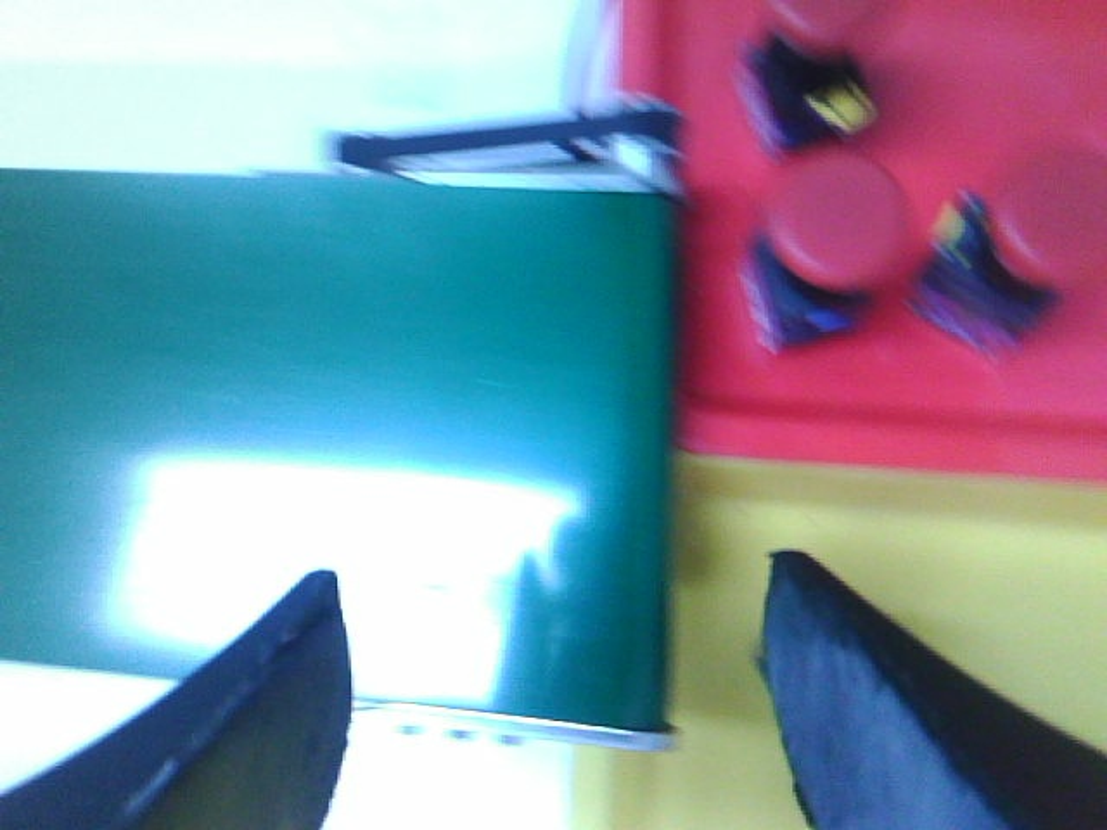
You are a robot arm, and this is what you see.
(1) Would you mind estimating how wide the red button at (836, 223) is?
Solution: 0.038 m.
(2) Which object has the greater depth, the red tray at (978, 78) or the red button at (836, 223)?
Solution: The red tray.
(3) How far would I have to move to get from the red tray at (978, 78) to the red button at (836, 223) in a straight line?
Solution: 0.133 m.
